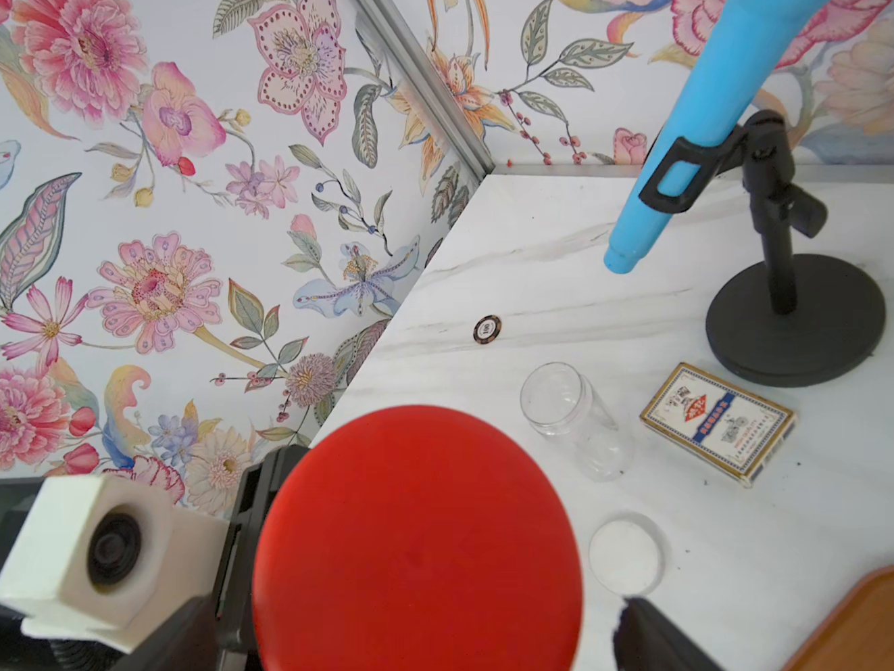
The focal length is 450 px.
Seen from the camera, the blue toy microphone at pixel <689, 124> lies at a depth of 25.1 centimeters.
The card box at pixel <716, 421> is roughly 6.0 centimeters across.
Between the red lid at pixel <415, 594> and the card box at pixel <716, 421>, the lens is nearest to the red lid.
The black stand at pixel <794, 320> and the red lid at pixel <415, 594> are 41.2 centimeters apart.
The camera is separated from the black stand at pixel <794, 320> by 35.7 centimeters.
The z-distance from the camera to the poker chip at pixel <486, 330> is 59.6 centimeters.
